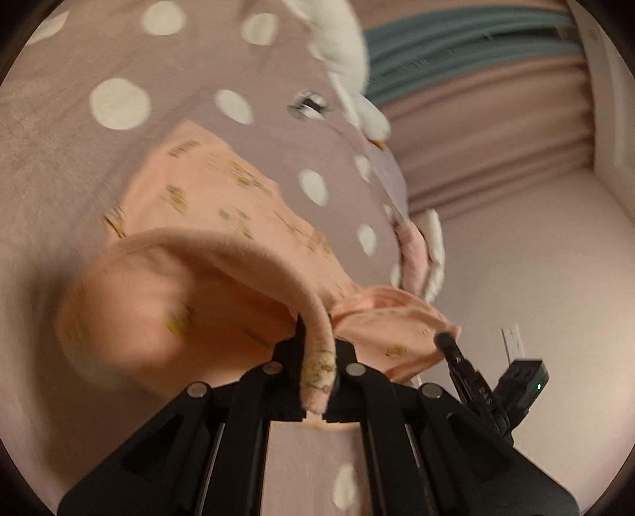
point x=498, y=324 depth from viewpoint = 98.2 cm.
depth reading for point x=408, y=116 = 107.0 cm.
depth at point x=418, y=184 = 139.9 cm.
front-most of point x=364, y=180, point x=216, y=330 = Point x=216, y=330.
point-to-point distance point x=418, y=184–point x=408, y=116 = 46.2 cm.
point x=351, y=394 z-depth = 7.4 cm.
depth reading for point x=473, y=328 = 106.5 cm.
